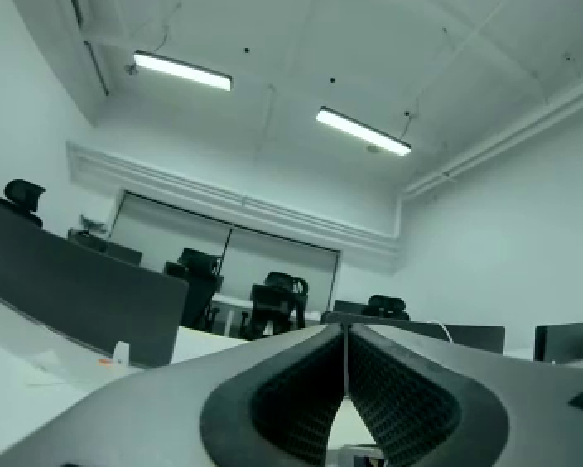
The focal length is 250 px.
Input: How much farther than the spot at 226,323 is the spot at 328,149 from the camera? Answer in a sentence.
Output: That's about 3.2ft.
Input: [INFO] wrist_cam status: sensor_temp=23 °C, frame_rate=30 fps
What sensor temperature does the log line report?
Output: 23 °C
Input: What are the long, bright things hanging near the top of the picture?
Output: Two ceiling lights
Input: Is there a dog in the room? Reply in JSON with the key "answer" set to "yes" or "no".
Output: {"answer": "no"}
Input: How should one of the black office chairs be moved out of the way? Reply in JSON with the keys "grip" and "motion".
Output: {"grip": "hold the backrest firmly", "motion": "push it slowly along the floor without tipping it"}
Input: Checking: how far is the spot at 202,70 from my camera right now? Tell me briefly.
Output: Close to 7.6ft.
